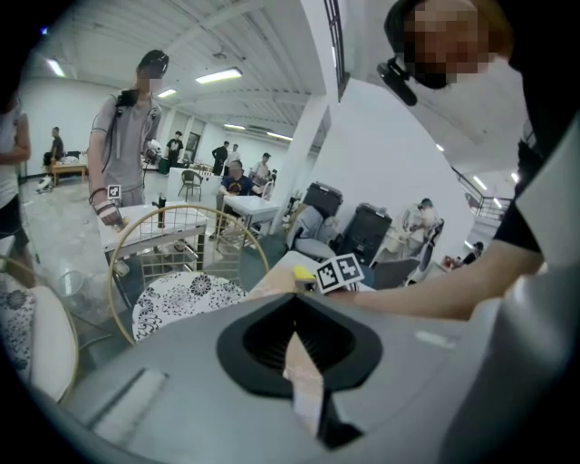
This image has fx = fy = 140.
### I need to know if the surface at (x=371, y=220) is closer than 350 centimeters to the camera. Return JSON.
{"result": true}

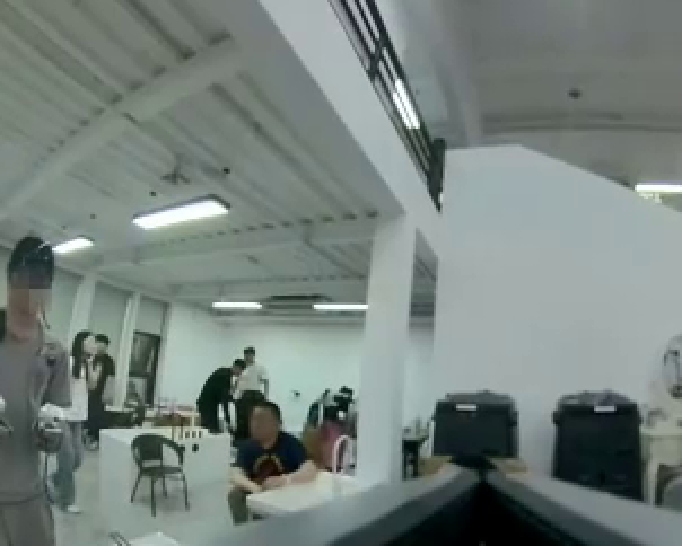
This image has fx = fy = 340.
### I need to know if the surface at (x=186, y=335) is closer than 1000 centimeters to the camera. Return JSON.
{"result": true}

